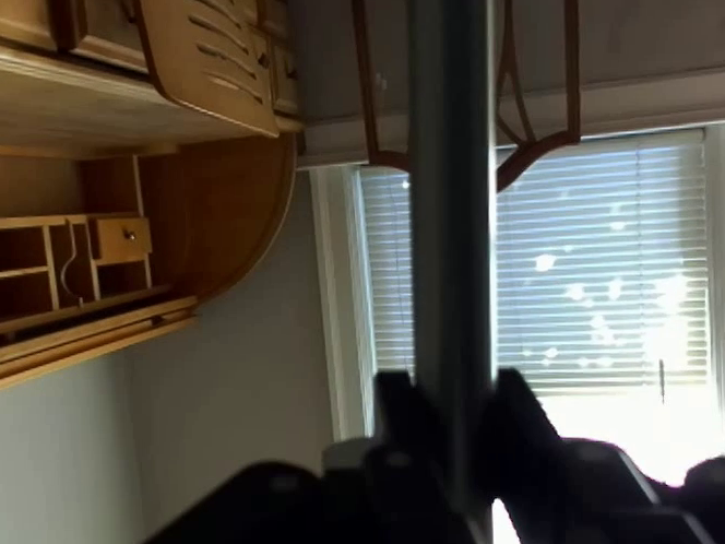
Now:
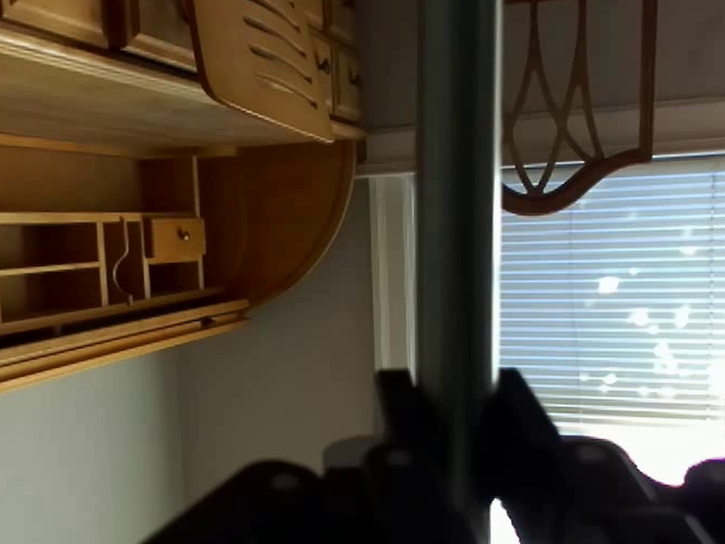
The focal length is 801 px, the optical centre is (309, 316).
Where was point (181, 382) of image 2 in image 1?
[133, 384]
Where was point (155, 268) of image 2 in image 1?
[103, 269]
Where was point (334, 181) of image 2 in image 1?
[276, 175]
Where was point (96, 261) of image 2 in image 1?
[45, 265]
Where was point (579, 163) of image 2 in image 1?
[512, 147]
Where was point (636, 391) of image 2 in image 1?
[575, 363]
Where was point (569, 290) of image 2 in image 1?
[508, 269]
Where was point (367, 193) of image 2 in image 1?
[308, 185]
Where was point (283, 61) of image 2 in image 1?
[227, 58]
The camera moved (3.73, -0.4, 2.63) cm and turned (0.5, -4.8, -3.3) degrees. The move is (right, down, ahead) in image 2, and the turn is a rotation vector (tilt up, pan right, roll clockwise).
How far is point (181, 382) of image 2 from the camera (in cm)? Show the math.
Same point in image 1: (133, 384)
Lens distortion: small
With the camera's turn undone = (133, 384) rotated by (-0.5, 4.8, 3.3) degrees = (198, 382)
Parallax in x = 198 - 181 = 17 px
Pixels from centre = 198 - 309 = -111 px
Depth = (focal length * move right - pixels from centre * move ahead) / parallax = (801 * 3.73 - (-111) * 2.63) / 17 = (2987.73 - (-291.93)) / 17 = 3279.66 / 17 = 192.9 cm
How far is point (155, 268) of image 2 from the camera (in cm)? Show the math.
Same point in image 1: (103, 269)
Lens distortion: small
With the camera's turn undone = (103, 269) rotated by (-0.5, 4.8, 3.3) degrees = (176, 267)
Parallax in x = 176 - 155 = 21 px
Pixels from centre = 176 - 309 = -133 px
Depth = (focal length * move right - pixels from centre * move ahead) / parallax = (801 * 3.73 - (-133) * 2.63) / 21 = (2987.73 - (-349.79)) / 21 = 3337.52 / 21 = 158.9 cm
